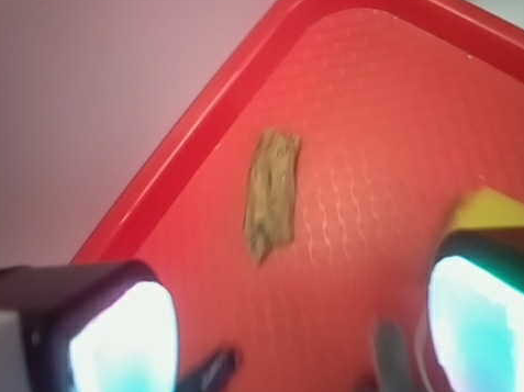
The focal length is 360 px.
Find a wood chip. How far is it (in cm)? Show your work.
Location: (270, 180)
Opposite edges: (266, 256), (275, 131)
Apparent size = √((275 - 266)² + (256 - 131)²) = 125 px
Real size ≈ 6.1 cm
Depth = focal length × real size / apparent size = 360 × 6.1 / 125 = 17.6 cm
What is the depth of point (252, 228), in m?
0.170
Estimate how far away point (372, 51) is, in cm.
20.0
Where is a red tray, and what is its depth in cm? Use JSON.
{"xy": [420, 101], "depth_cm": 18.9}
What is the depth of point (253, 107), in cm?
19.9
